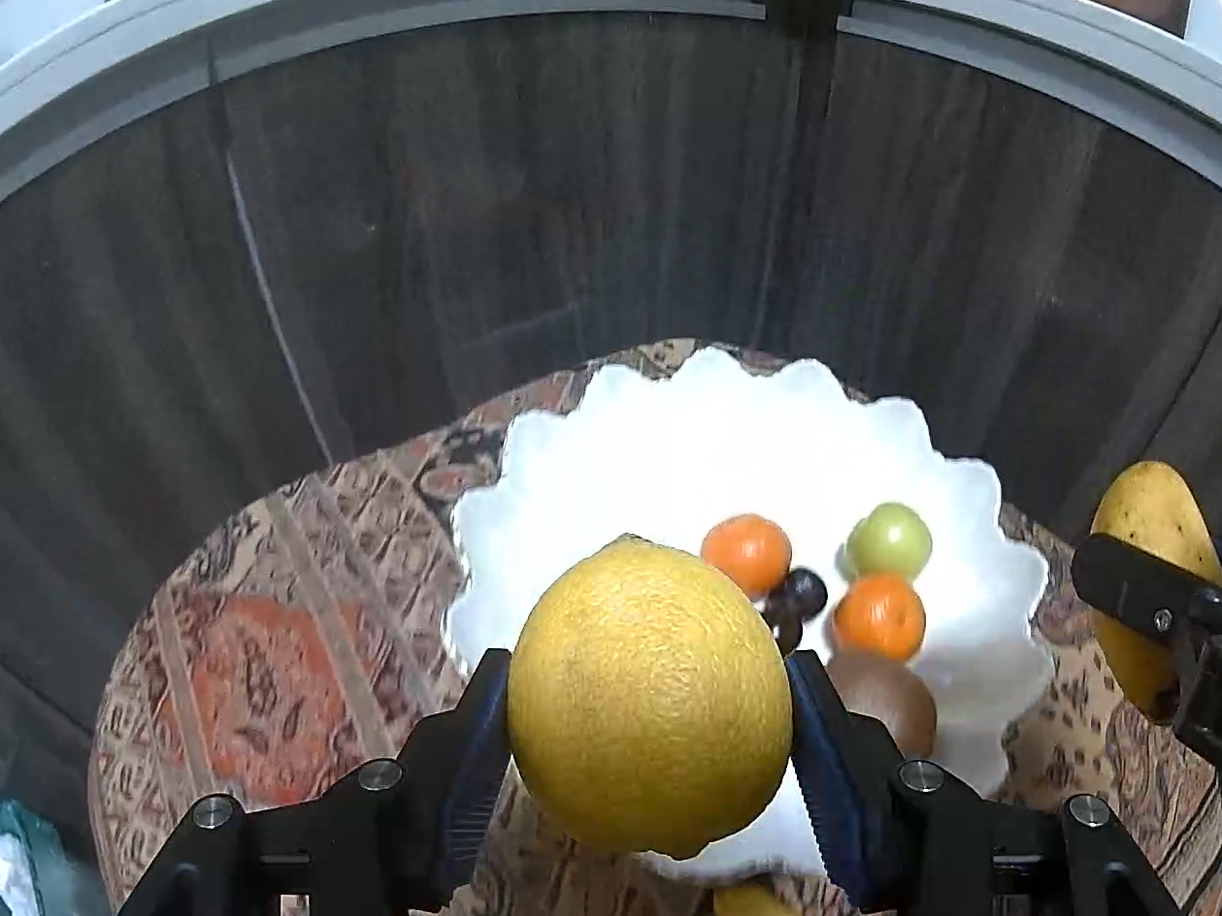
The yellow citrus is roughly 2 inches across.
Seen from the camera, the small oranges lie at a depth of 11 inches.
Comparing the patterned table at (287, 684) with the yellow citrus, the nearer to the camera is the yellow citrus.
